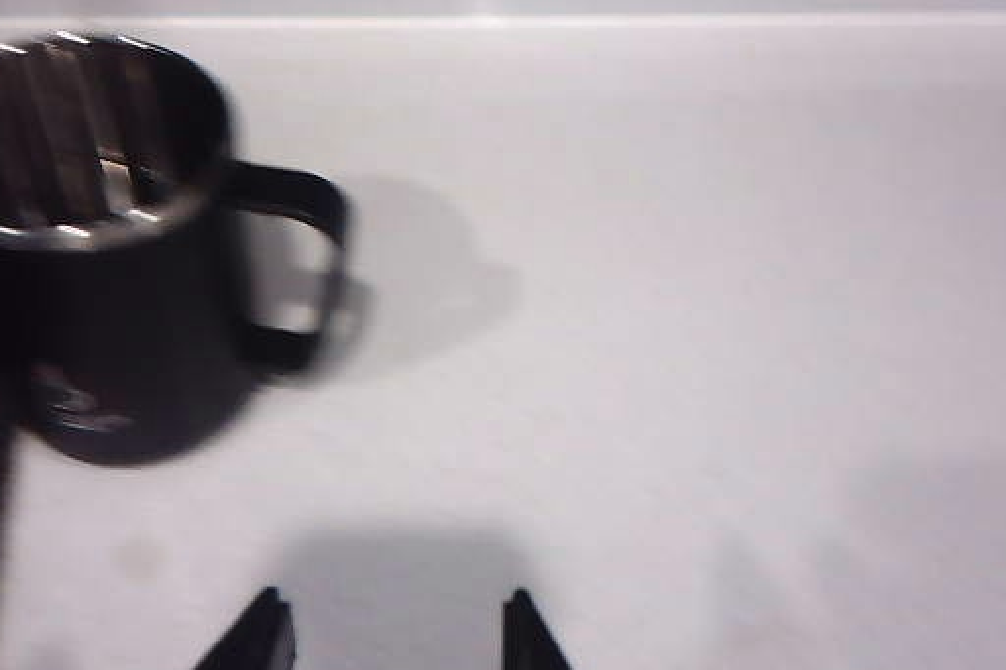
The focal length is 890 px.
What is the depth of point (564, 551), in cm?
29.1
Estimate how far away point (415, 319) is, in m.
0.351
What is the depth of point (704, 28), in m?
0.525
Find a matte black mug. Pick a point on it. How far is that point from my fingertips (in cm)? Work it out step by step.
Where the fingertips would meet: pixel (399, 624), depth ≈ 9.6 cm
Matte black mug: pixel (85, 181), depth ≈ 28.9 cm
Ahead = object depth − fingertip depth = 28.9 − 9.6 = 19.3 cm
Right of the fingertips ≈ -11.9 cm
Down from the fingertips ≈ -6.8 cm
Straight-line distance = √(ahead² + right² + down²) = √(19.3² + (-11.9)² + (-6.8)²) = 23.7 cm
